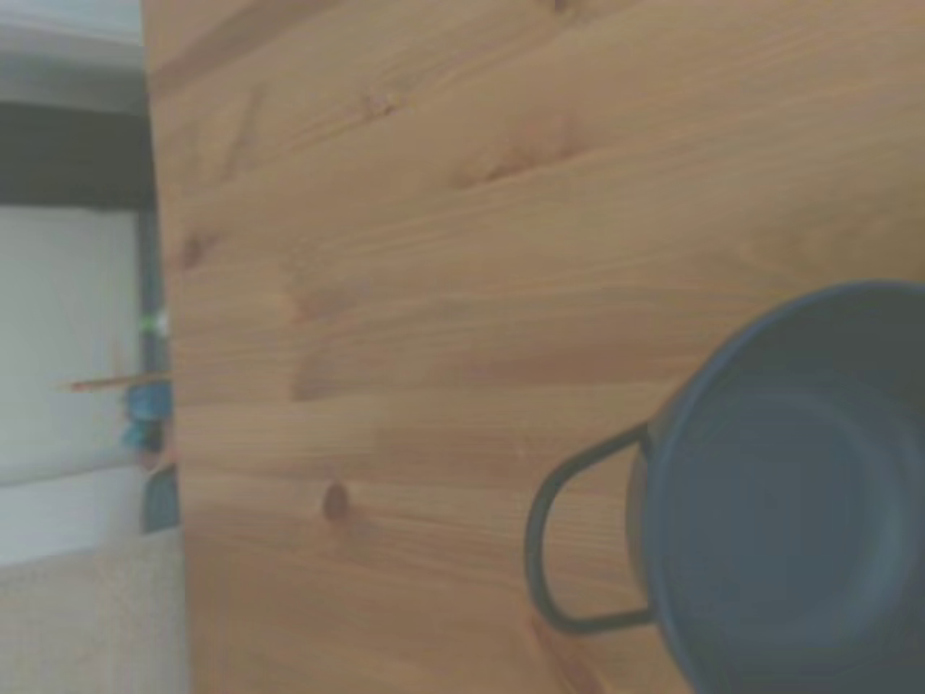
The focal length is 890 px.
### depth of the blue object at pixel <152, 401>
1.79 m

